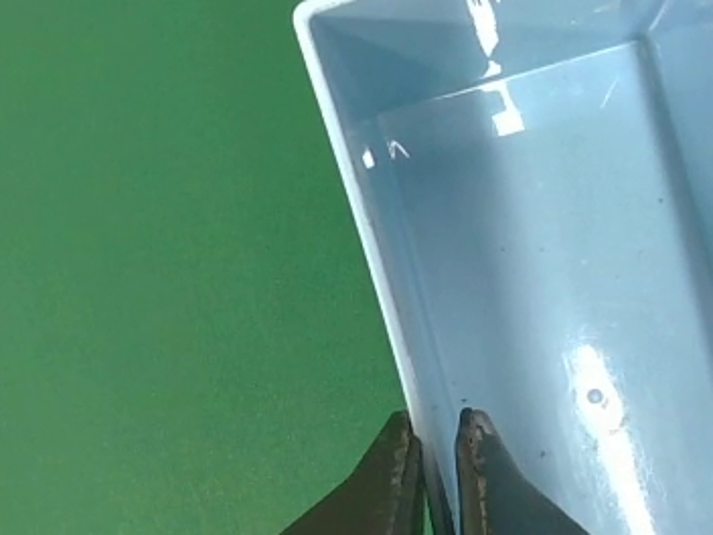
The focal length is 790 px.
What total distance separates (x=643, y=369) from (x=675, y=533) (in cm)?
4.1

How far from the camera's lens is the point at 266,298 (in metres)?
0.207

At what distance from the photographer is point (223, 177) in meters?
0.210

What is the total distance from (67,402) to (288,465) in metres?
0.061

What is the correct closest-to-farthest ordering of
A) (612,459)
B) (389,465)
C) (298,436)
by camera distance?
(389,465) → (612,459) → (298,436)

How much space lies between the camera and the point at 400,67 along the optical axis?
171 millimetres

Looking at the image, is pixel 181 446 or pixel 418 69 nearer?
pixel 418 69

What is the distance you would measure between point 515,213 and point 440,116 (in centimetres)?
3.0

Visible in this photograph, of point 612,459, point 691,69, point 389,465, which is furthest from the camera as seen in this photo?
point 612,459

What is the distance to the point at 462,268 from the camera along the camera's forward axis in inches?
7.53

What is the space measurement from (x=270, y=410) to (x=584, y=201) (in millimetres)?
95

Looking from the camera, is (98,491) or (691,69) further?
(98,491)

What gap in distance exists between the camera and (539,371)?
0.187m

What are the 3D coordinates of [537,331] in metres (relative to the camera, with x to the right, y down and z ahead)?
(0.044, 0.015, 0.187)

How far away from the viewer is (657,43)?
180mm

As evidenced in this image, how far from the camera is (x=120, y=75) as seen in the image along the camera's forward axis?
0.216m

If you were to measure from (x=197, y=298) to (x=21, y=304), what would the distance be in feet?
0.158

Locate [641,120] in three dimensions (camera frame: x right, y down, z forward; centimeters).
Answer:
(6.8, -3.5, 18.5)

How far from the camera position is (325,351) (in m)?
0.203

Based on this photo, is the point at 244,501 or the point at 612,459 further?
the point at 244,501

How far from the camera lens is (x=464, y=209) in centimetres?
19.2

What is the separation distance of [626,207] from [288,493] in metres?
0.111

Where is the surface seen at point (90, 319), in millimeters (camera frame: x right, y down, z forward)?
(-69, 14, 214)
